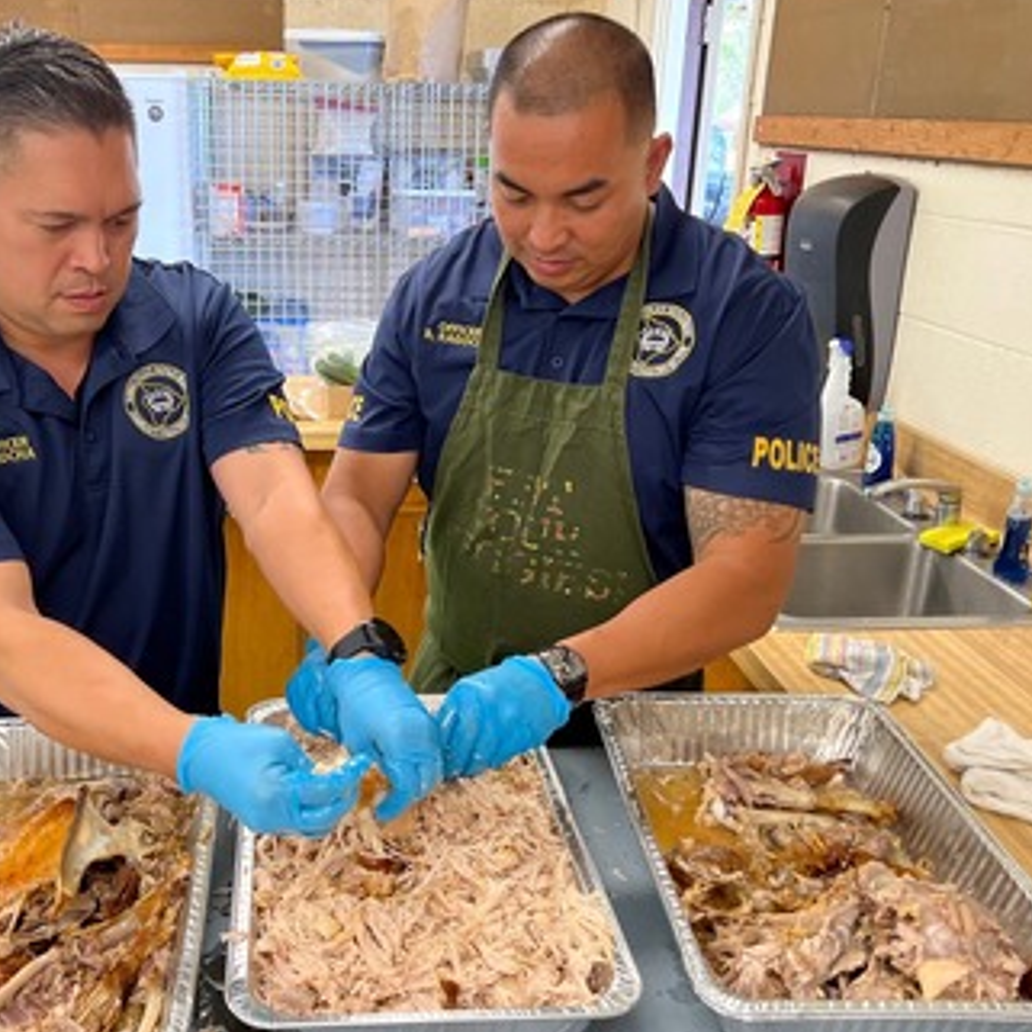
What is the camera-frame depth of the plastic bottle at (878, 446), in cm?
300.4
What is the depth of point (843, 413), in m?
3.078
